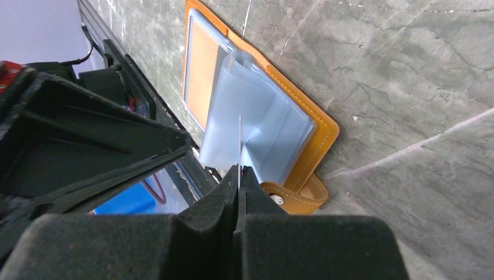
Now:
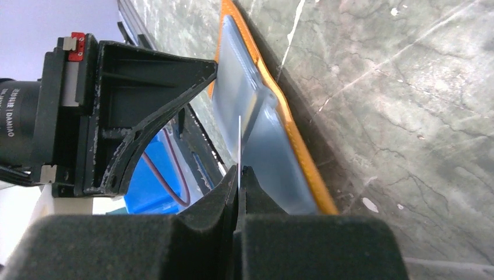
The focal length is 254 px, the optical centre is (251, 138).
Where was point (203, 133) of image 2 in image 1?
[176, 123]
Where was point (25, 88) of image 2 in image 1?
moved
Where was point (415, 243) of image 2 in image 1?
[371, 148]
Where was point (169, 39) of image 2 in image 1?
[137, 35]
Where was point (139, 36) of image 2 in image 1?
[105, 41]
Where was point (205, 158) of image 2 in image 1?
hidden
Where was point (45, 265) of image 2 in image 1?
on the gripper
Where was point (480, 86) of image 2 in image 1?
out of view
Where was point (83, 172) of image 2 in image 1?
moved
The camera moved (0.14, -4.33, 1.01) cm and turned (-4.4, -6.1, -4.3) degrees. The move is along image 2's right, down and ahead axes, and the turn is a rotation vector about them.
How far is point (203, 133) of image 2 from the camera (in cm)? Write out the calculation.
In image 1: (176, 123)
Lens distortion: small
Corrected for the turn = (176, 123) rotated by (4.4, 6.1, 4.3) degrees = (206, 99)
Disparity in y = 99 - 133 = -34 px
Pixels from centre = 99 - 138 = -39 px
Depth = (focal length * move down - pixels from centre * move ahead) / disparity = (254 * (-4.33) - (-39) * 1.01) / (-34) = (-1099.82 - (-39.39)) / (-34) = -1060.43 / (-34) = 31.2 cm
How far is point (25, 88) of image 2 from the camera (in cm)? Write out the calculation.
In image 1: it moved, so can't triangulate
Estimated depth ≈ 15.0 cm
